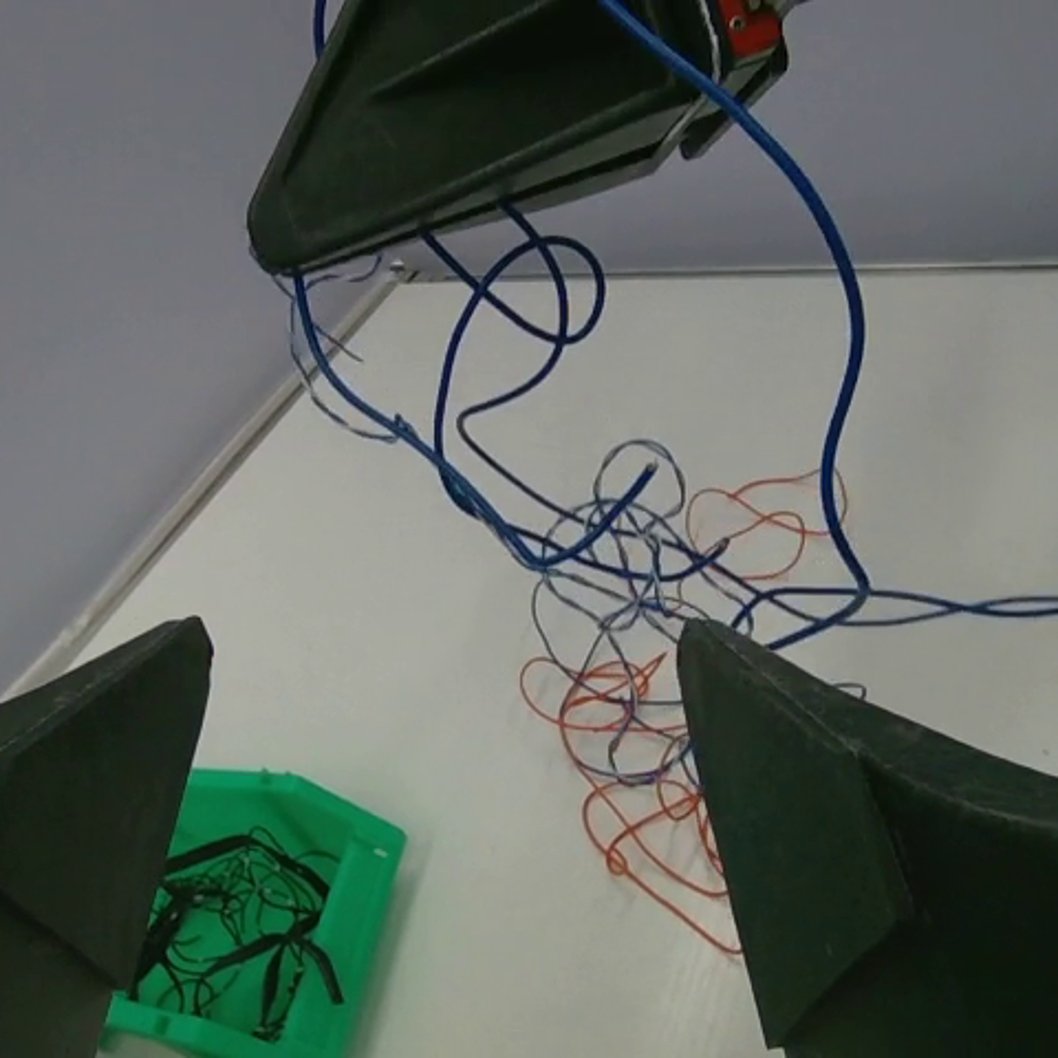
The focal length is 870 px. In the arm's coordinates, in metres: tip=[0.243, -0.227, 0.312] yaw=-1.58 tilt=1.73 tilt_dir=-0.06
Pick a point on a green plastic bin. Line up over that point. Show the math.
Green plastic bin: at (228, 803)
Going straight down, the gripper lands: below the picture
Offset right in the picture ≈ -0.201 m
Offset up in the picture ≈ 0.140 m
Picture right, in the arm's axes = (cos(yaw), sin(yaw)) = (cos(-1.58), sin(-1.58)) = (-0.009, -1.000)
Picture up, in the arm's axes = (-sin(yaw), cos(yaw)) = (1.000, -0.009)
Move = offset right · picture right + offset up · picture up = -0.201 · (-0.009, -1.000) + 0.140 · (1.000, -0.009) = (0.142, 0.200) m
New position = tip + move = (0.243, -0.227) + (0.142, 0.200) = (0.385, -0.027) m
Length of the move = √(0.142² + 0.200²) = 0.245 m
Lined up before moving (within 0.02 m)? 0.245 ≥ 0.02, so no
